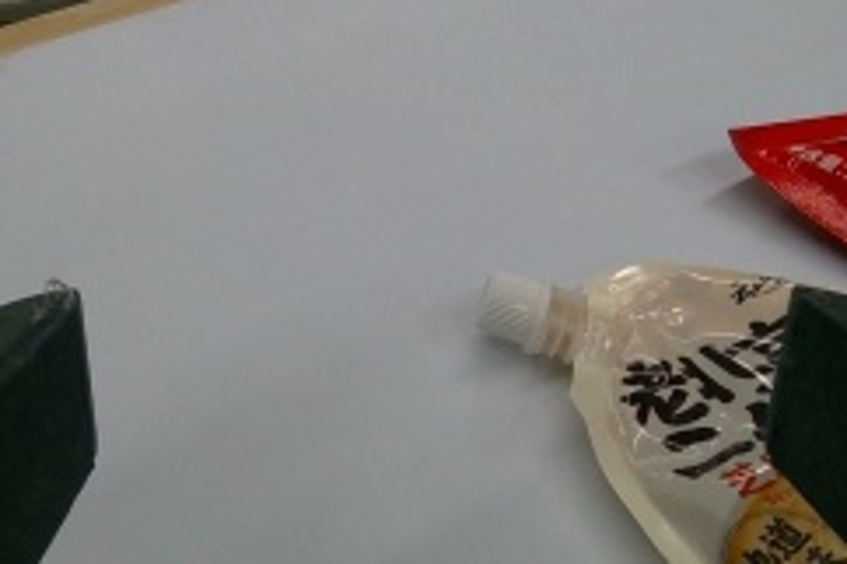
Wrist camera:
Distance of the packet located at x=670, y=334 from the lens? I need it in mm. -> ~206 millimetres
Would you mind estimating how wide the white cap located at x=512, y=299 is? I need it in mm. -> ~18 millimetres
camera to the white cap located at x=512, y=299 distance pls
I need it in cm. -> ~20 centimetres
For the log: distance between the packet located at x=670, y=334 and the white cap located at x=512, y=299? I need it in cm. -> ~5 centimetres
